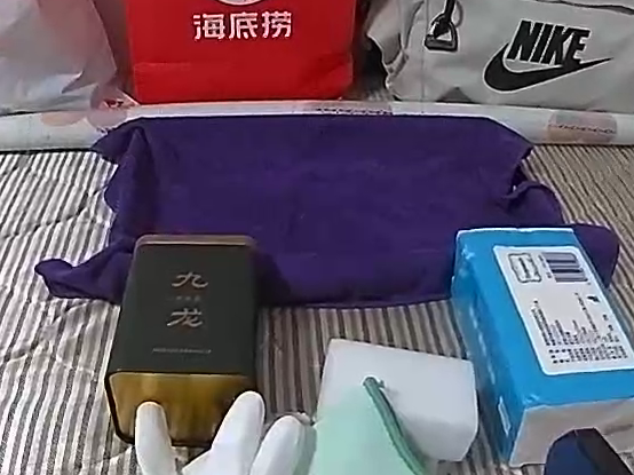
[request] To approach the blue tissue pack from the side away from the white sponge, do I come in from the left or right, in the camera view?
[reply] right
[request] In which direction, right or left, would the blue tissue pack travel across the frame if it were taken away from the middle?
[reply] right
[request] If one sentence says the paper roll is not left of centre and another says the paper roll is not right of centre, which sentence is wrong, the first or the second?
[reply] the second
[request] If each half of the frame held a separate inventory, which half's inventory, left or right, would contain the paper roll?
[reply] right
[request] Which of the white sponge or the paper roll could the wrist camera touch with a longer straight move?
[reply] the paper roll
